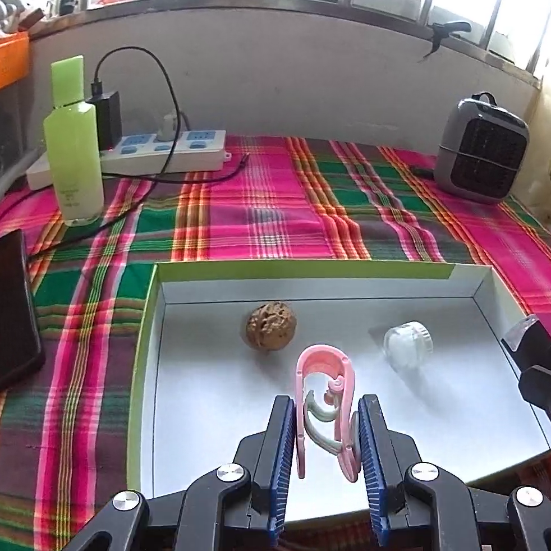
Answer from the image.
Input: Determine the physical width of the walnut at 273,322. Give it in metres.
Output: Somewhere near 0.028 metres.
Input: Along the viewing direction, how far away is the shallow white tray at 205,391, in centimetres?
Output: That's 17.5 centimetres.
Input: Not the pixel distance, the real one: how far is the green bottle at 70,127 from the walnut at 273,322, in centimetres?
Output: About 23.2 centimetres, straight-line.
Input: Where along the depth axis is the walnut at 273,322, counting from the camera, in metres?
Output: About 0.185 metres.
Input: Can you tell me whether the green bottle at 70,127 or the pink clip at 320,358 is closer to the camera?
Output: It's the pink clip.
